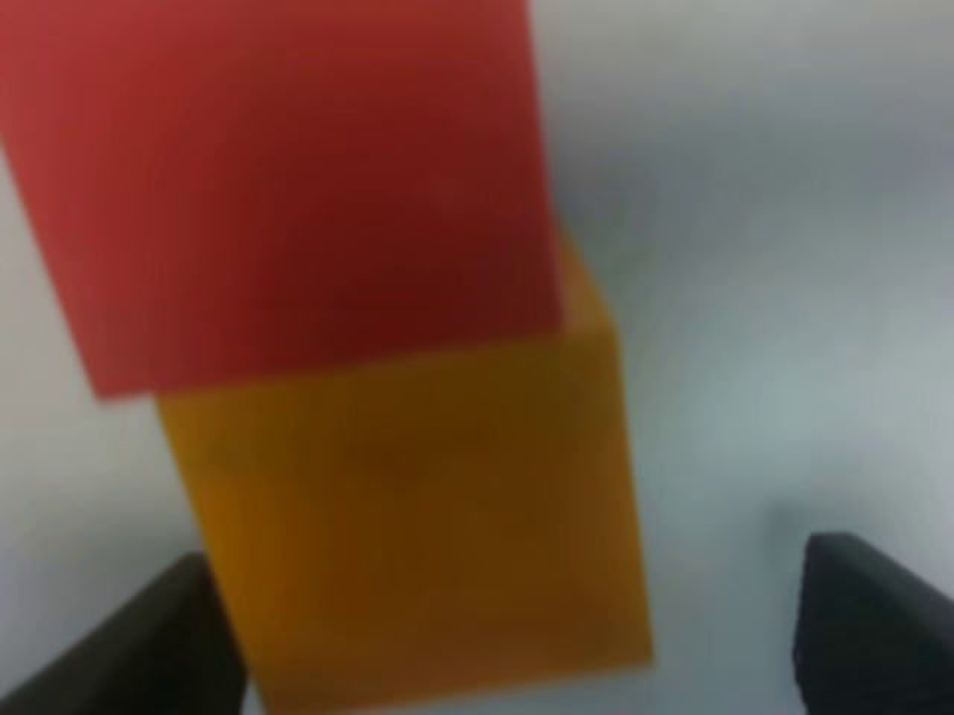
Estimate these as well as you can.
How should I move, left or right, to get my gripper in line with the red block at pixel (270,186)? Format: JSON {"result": "left"}
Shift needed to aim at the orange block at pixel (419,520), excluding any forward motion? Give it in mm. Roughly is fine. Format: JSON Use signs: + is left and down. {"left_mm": 10, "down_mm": -23}
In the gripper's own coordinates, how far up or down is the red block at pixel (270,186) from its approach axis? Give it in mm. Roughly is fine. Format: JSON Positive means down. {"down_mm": -59}
